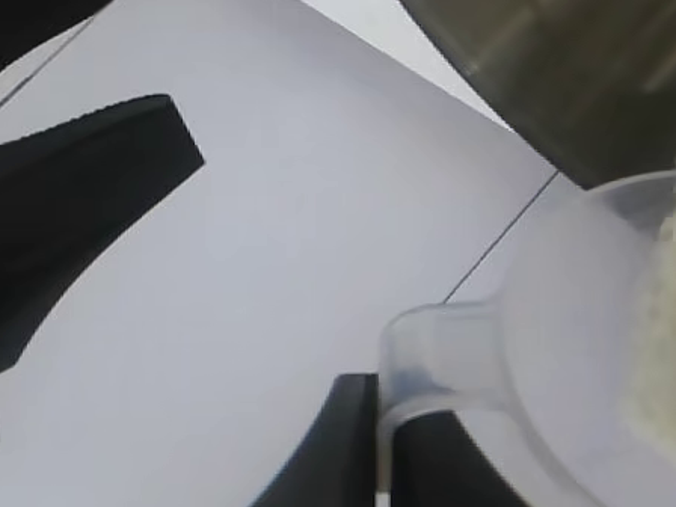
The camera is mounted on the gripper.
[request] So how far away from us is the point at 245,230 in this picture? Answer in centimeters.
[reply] That's 58.3 cm.
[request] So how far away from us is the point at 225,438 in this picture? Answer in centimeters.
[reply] That's 51.9 cm.
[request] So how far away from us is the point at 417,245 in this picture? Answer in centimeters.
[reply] That's 54.1 cm.
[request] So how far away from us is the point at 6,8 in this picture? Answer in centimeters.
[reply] That's 27.3 cm.
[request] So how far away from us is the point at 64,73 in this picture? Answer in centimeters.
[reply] That's 69.5 cm.
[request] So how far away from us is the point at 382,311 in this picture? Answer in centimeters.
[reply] That's 52.7 cm.
